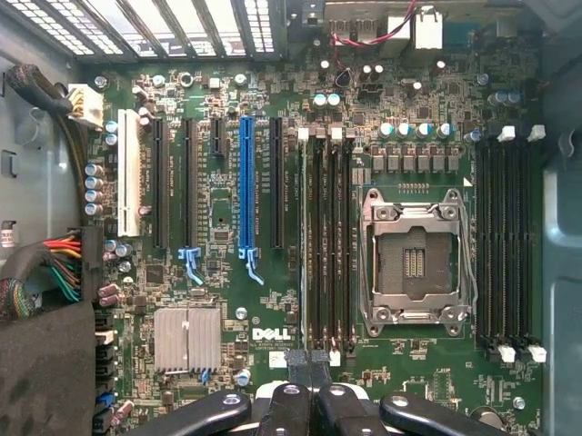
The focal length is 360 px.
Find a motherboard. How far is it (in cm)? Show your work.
Location: (316, 202)
Edge pixels: (106, 235), (539, 232)
Apparent size = sqrt((539 - 106)**2 + (235 - 232)**2) = 433 px
Physical size ~ 30.7 cm
Depth = focal length * physical size / apparent size = 360 * 30.7 / 433 = 25.5 cm
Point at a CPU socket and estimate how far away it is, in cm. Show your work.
Location: (413, 282)
Edge pixels: (414, 203), (414, 323)
Apparent size = 323 - 203 = 120 px
Physical size ~ 8.4 cm
Depth = focal length * physical size / apparent size = 360 * 8.4 / 120 = 25.2 cm
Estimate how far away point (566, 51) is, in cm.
22.6
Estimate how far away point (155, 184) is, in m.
0.246
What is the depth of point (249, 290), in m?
0.253
